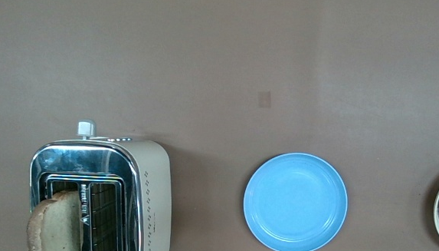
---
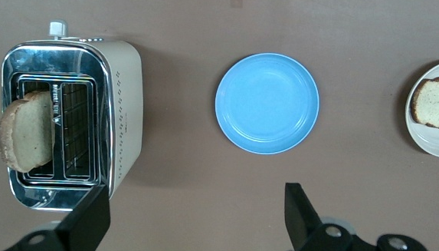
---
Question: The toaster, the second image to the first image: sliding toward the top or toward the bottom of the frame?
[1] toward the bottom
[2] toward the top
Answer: 1

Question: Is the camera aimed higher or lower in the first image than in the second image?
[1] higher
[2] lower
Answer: 1

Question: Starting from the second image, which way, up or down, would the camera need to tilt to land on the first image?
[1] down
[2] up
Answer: 2

